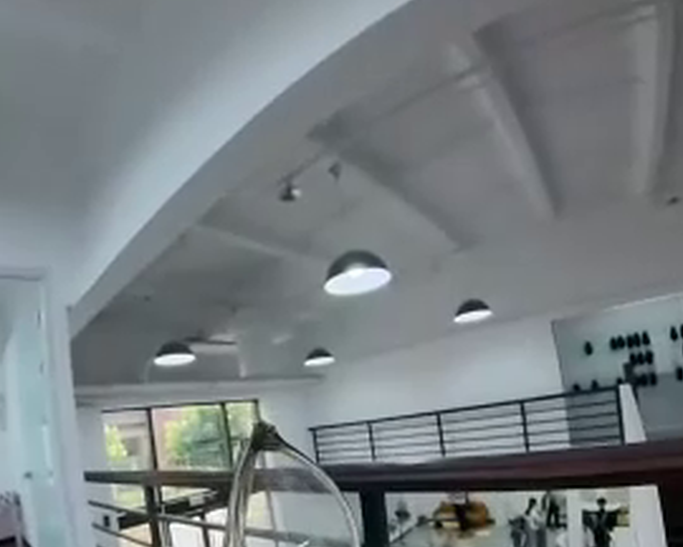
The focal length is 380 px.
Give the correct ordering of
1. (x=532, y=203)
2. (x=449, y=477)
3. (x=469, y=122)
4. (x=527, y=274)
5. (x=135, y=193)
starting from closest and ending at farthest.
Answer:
(x=449, y=477) → (x=135, y=193) → (x=469, y=122) → (x=532, y=203) → (x=527, y=274)

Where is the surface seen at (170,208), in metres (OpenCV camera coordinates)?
(-0.758, -0.325, 1.698)

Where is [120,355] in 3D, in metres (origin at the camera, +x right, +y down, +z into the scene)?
(-3.054, 0.992, 4.690)

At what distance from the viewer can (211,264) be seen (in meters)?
5.139

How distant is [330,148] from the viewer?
151.82 inches

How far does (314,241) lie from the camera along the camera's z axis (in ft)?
17.677

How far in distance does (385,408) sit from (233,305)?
3507mm

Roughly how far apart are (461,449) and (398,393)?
5.167 feet

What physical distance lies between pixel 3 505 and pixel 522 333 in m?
7.925

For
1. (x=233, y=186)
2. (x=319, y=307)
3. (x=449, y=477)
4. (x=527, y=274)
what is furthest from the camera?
(x=319, y=307)

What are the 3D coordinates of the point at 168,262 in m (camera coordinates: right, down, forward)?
(-2.208, -0.235, 4.759)

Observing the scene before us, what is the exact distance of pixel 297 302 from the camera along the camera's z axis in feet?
21.930

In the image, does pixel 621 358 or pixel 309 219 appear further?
pixel 621 358

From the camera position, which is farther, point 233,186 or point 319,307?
point 319,307

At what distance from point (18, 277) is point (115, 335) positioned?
300.9 centimetres

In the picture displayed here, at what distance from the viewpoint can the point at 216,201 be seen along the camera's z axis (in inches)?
68.08

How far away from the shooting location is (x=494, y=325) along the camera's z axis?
6.498 metres

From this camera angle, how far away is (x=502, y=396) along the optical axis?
6.120 meters

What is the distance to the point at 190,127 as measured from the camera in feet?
5.364

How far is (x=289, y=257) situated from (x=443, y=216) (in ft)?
7.173

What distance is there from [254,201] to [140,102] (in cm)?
220.6

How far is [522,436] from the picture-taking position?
18.952ft

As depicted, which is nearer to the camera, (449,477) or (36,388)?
(449,477)
